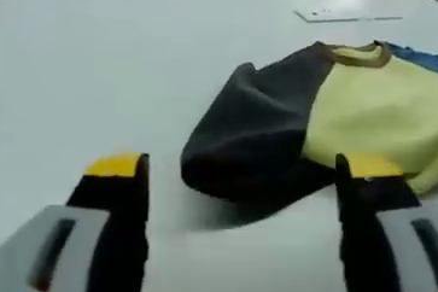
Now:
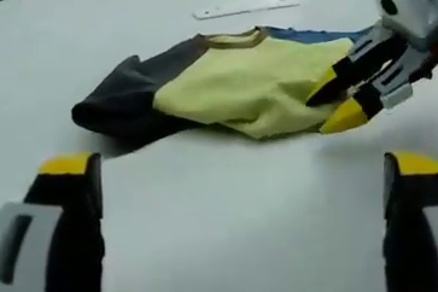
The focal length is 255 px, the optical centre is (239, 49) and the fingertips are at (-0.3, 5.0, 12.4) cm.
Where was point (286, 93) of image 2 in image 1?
out of view
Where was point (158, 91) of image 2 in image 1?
[308, 124]
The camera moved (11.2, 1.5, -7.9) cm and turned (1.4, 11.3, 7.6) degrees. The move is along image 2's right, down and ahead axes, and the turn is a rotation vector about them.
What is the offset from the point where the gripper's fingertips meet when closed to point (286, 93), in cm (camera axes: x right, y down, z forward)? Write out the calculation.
Same point in image 1: out of view, so can't triangulate
Depth by eye ≈ 27.3 cm
Right of the camera ≈ 5.2 cm
Down from the camera ≈ 4.8 cm
From the fingertips = (right, down, depth) − fingertips = (5.2, 4.8, 27.3) − (-0.3, 5.0, 12.4) = (5.5, -0.2, 14.9) cm
Between the fingers? no
